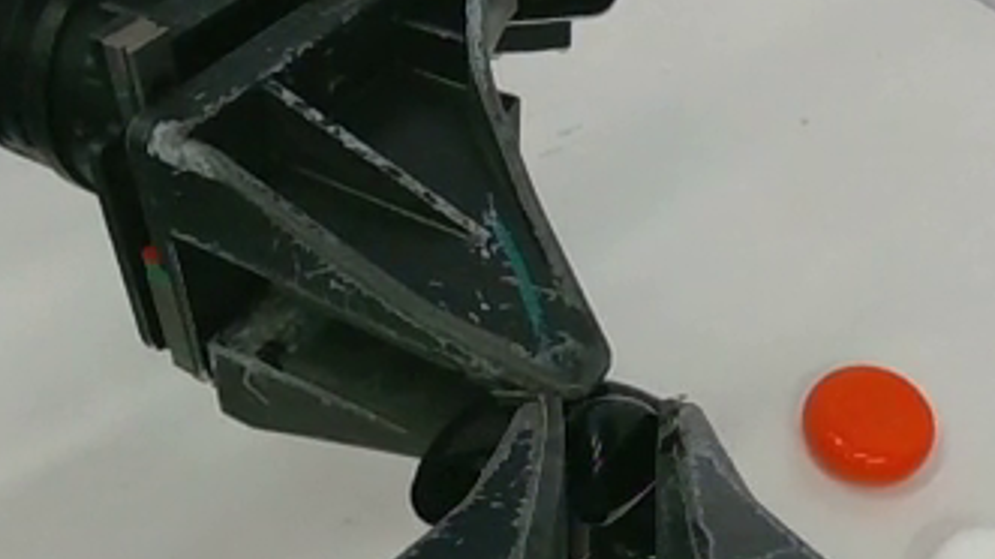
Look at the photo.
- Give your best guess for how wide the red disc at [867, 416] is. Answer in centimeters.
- ~4.8 cm
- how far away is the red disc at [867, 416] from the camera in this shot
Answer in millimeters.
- ~436 mm
